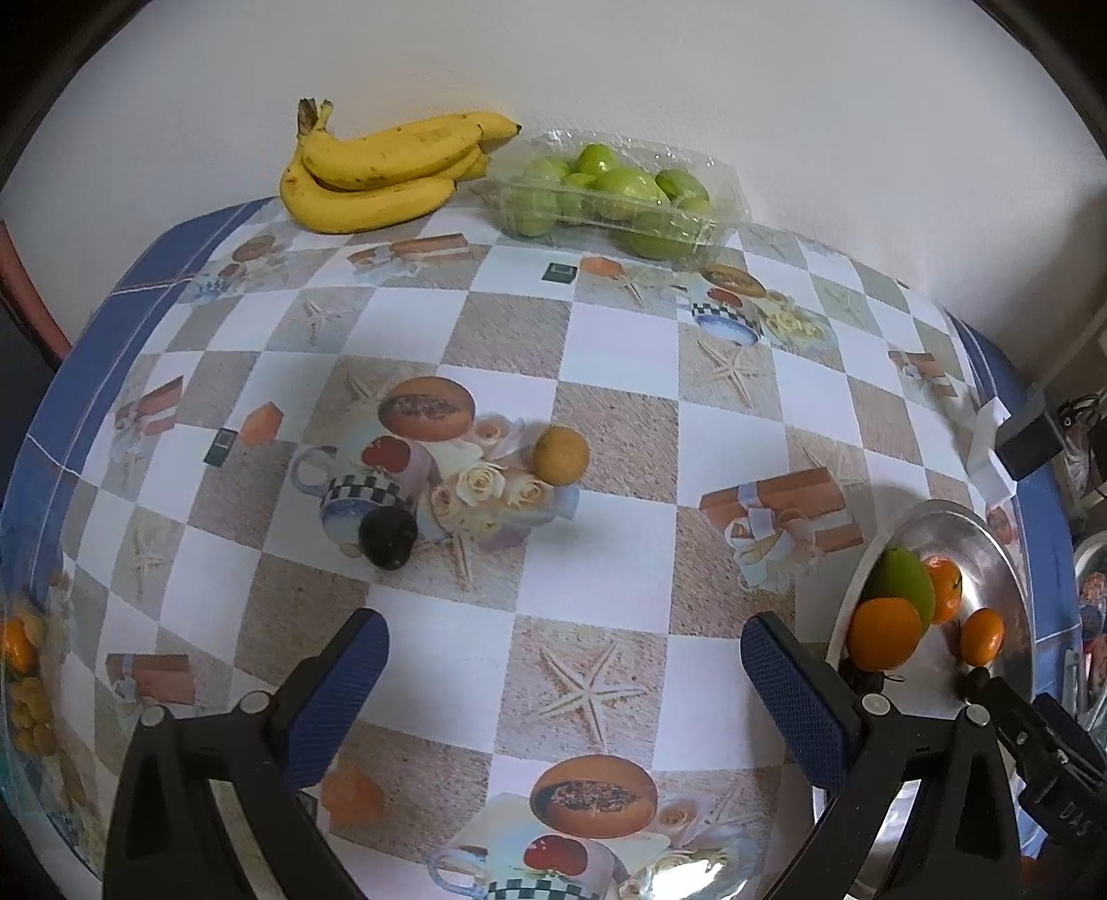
Input: Is it wrong to say the black ball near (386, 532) isn't to the left of the small brownish-yellow fruit near (559, 457)?
Output: Yes.
Input: Were the small brownish-yellow fruit near (559, 457) swapped with the black ball, would the small brownish-yellow fruit near (559, 457) move toward the right side of the frame?
Output: No.
